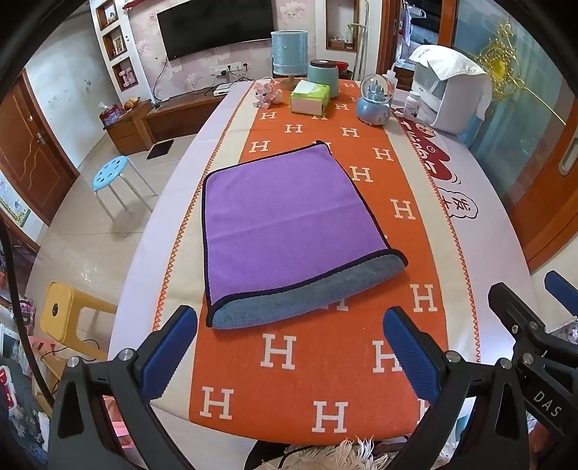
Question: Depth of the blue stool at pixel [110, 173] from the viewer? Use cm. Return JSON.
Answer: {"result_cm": 101.6}

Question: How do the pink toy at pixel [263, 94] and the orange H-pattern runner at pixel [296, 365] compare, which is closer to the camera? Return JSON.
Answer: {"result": "orange H-pattern runner"}

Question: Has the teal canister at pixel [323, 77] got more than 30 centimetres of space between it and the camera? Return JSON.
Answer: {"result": true}

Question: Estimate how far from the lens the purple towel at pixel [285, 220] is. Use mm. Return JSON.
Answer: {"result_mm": 373}

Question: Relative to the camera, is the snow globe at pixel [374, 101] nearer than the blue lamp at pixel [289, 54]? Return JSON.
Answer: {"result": true}

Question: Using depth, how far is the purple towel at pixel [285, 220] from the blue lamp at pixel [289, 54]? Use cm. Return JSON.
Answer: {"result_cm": 67.0}

